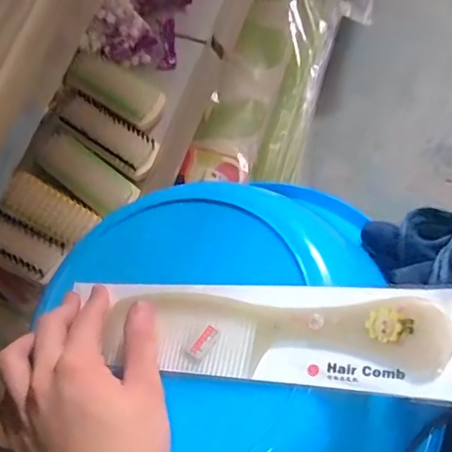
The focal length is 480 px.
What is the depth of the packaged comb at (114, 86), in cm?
58.9
